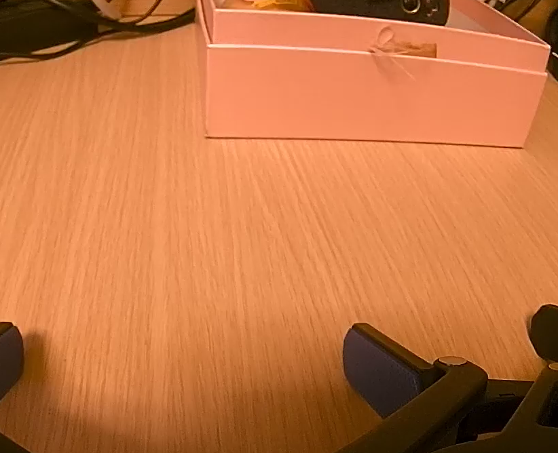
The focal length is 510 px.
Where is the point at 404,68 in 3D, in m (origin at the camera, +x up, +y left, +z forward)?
(0.078, -0.065, 0.242)

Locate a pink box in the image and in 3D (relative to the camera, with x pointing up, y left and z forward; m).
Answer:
[370,95], at (0.065, -0.048, 0.249)

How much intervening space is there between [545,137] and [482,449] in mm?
299

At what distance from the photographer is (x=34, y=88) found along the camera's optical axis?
282mm

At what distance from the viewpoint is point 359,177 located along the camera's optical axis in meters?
0.241

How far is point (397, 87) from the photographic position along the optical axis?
0.816 ft

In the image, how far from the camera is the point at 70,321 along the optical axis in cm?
15.6

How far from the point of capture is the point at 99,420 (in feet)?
0.429

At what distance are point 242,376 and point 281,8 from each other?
20.7cm

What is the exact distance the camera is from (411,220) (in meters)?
0.220

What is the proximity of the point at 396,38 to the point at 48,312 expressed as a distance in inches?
7.76

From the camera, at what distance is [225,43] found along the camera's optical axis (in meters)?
0.223

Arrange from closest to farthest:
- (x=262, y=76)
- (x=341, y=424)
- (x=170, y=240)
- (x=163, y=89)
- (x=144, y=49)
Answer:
(x=341, y=424), (x=170, y=240), (x=262, y=76), (x=163, y=89), (x=144, y=49)

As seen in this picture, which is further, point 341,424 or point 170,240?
point 170,240

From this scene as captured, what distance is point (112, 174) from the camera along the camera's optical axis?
0.722ft

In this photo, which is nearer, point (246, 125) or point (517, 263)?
point (517, 263)

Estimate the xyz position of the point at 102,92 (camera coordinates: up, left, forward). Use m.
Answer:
(0.081, 0.104, 0.284)
